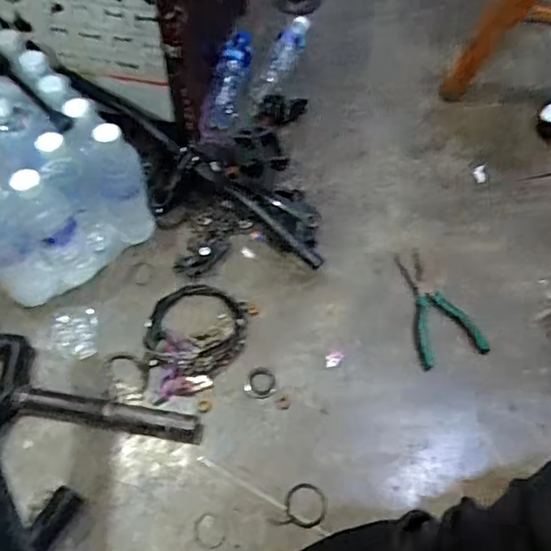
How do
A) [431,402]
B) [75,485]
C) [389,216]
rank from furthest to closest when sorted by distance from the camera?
[389,216] → [431,402] → [75,485]

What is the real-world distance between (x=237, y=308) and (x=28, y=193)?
32.0cm

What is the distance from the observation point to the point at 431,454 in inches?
27.38

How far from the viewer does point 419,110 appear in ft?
3.294

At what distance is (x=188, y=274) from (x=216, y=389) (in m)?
0.178

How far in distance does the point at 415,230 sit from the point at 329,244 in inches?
5.80

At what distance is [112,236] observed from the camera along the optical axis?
31.11 inches

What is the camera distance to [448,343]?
0.766m

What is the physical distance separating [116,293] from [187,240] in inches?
5.19

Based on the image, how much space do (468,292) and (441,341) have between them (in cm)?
10.0

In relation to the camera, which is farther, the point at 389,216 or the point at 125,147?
the point at 389,216

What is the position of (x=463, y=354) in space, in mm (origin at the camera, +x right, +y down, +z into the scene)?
(269, 113, 761)

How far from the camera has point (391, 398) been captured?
730 mm

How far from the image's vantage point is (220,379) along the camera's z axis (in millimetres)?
724

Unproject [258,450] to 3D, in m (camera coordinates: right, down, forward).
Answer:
(-0.023, 0.227, 0.684)

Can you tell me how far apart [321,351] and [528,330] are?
0.313 m

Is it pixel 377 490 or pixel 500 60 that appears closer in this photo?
pixel 377 490

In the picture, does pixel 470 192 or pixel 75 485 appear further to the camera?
pixel 470 192

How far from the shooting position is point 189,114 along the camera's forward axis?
801 mm

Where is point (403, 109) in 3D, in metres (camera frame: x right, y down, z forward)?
(0.245, -0.316, 1.006)

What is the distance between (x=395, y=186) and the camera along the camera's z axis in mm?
899

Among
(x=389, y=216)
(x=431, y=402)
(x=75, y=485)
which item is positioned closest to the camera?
(x=75, y=485)

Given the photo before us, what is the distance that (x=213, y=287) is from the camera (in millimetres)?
782
